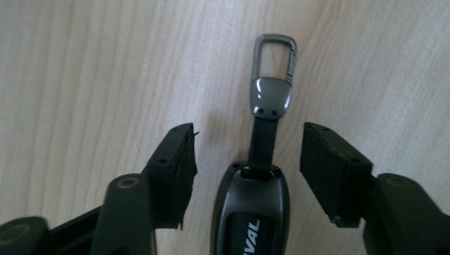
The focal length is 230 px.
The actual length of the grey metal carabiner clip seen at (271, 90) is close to 42 mm.
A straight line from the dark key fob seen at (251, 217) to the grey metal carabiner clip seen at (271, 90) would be 64 mm long.
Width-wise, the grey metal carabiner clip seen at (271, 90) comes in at 21 mm.
